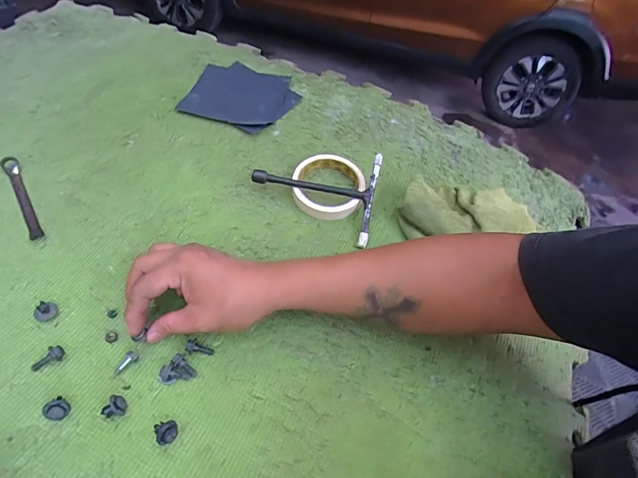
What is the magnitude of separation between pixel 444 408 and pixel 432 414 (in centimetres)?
1.4

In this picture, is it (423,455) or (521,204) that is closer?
(423,455)

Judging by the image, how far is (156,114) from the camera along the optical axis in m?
0.582

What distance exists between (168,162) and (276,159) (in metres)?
0.143

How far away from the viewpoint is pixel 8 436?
0.313 m

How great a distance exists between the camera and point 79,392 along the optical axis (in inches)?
13.69

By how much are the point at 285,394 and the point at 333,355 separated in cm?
6.3

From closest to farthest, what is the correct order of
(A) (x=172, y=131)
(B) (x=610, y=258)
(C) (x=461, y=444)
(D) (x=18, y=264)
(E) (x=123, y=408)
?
(B) (x=610, y=258) → (E) (x=123, y=408) → (C) (x=461, y=444) → (D) (x=18, y=264) → (A) (x=172, y=131)

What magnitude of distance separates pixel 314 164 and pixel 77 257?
0.296 metres

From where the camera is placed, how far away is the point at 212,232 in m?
0.474

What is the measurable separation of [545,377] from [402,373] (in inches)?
6.58

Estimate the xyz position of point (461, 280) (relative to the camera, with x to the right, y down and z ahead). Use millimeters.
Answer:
(126, 36, 356)

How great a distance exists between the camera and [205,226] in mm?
478

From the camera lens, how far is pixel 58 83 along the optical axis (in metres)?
0.616

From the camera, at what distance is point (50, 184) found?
49.4 cm

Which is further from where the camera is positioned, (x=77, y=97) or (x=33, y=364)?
(x=77, y=97)

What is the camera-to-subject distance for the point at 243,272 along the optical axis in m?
0.374

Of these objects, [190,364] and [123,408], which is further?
[190,364]

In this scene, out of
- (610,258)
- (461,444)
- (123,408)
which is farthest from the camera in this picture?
(461,444)

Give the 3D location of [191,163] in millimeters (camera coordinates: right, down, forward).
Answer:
(-171, -101, 535)

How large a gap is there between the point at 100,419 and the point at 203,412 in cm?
8.3

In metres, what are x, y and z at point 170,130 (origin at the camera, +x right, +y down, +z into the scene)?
(-0.210, -0.152, 0.565)

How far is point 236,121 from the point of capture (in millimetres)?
574
